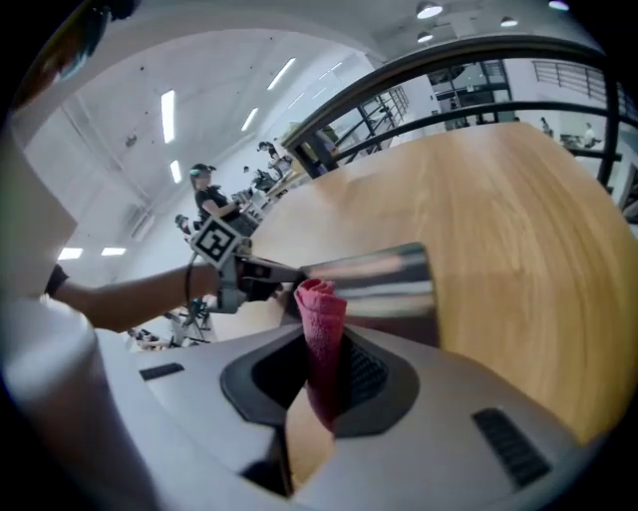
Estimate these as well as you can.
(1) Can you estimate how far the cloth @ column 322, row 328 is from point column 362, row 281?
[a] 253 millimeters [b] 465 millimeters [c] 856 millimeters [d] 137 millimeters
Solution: d
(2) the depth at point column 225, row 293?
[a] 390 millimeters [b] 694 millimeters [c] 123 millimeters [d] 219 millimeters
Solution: d
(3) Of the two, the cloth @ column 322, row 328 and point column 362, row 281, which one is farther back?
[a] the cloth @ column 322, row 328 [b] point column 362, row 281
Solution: b
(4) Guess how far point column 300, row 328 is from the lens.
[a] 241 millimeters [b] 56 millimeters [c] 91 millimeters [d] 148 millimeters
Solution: c
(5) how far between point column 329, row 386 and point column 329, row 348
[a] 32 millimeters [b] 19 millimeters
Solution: a
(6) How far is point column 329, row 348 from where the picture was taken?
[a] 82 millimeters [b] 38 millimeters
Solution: a
